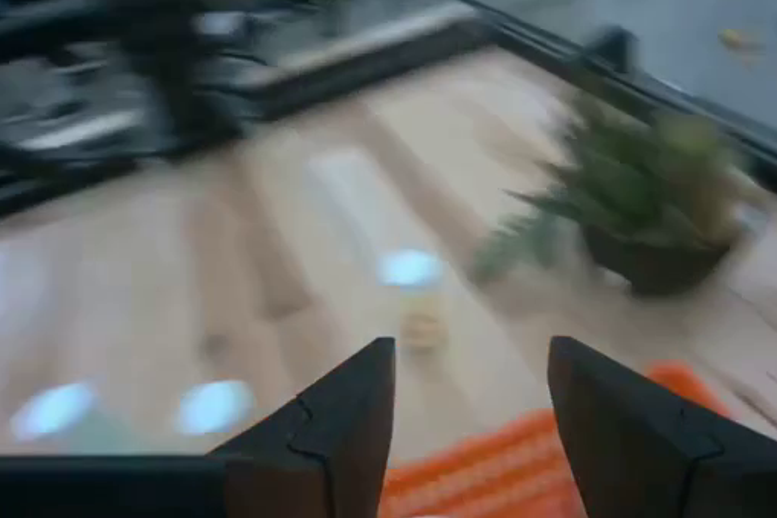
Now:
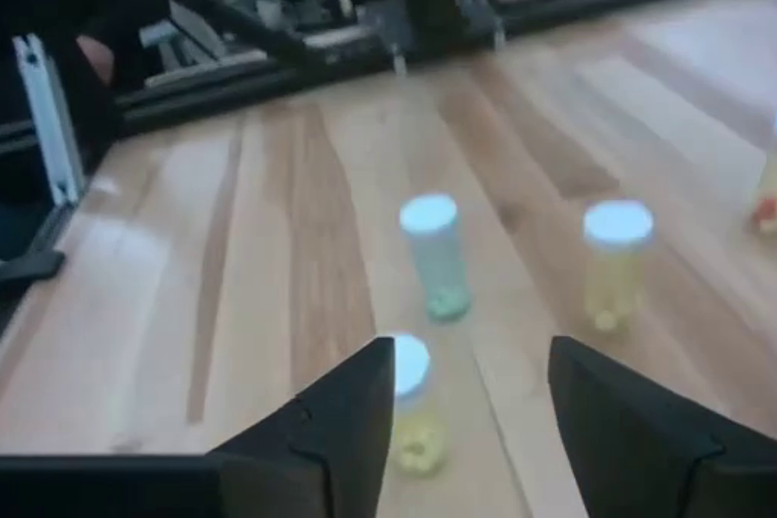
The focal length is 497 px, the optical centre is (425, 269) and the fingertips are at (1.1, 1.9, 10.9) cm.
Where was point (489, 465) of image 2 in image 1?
out of view
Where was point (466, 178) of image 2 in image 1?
[182, 305]
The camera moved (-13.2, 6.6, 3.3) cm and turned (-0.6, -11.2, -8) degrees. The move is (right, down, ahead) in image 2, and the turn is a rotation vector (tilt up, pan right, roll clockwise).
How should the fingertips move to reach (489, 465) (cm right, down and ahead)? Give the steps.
In image 1: out of view, so can't triangulate
Depth by eye ≈ 19.6 cm
Right of the camera = (x - centre x) * depth / focal length = (489 - 425) * 19.6 / 497 = 2.5 cm
Down from the camera = (y - centre y) * depth / focal length = (465 - 269) * 19.6 / 497 = 7.7 cm
Offset = (right, down, depth) - fingertips = (2.5, 7.7, 19.6) - (1.1, 1.9, 10.9) = (1.4, 5.8, 8.7) cm
If I closed now, would that point be between the fingertips? no
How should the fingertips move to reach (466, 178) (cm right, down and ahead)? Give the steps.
In image 1: (182, 305)
Lens distortion: small
Corrected for the turn = (182, 305) rotated by (0.6, 11.2, 8) degrees = (291, 272)
Shift in x = 291 - 466 = -175 px
Pixels from centre = 291 - 425 = -134 px
Depth = (focal length * move right - pixels from centre * move ahead) / shift = (497 * (-13.2) - (-134) * 3.3) / (-175) = (-6560.4 - (-442.2)) / (-175) = -6118.2 / (-175) = 35.0 cm
Right of the camera = (x - centre x) * depth / focal length = (466 - 425) * 35.0 / 497 = 2.9 cm
Down from the camera = (y - centre y) * depth / focal length = (178 - 269) * 35.0 / 497 = -6.4 cm
Offset = (right, down, depth) - fingertips = (2.9, -6.4, 35.0) - (1.1, 1.9, 10.9) = (1.8, -8.3, 24.1) cm
If I closed now, would that point be between the fingertips? no
